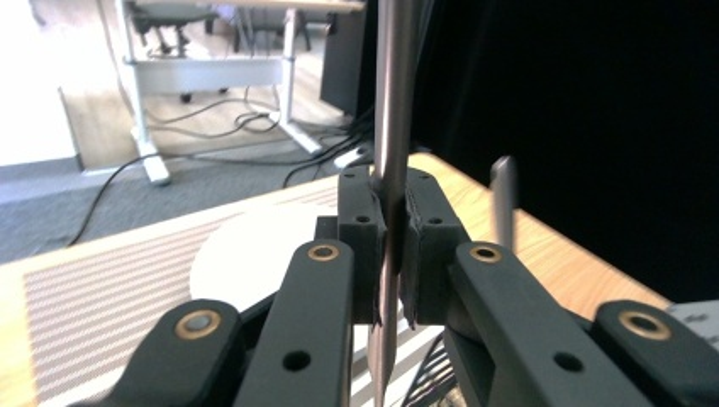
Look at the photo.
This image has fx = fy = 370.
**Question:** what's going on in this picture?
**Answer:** a black robot gripper is holding a shiny metal utensil upright over a wooden table with a striped mat and a round white plate on it, with desk legs and cables in the background.

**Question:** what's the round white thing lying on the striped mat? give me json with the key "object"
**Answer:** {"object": "plate"}

**Question:** Guess how far the spot at 250,214 is from the lens. In m, please. A rough figure will do.
**Answer:** Approx. 0.4 m

**Question:** Roughly how far is the spot at 428,131 from the spot at 390,128 in the actual scene? In m, please. A rough figure will do.
**Answer:** Approx. 1.5 m

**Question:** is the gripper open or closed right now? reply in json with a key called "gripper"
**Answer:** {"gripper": "closed"}

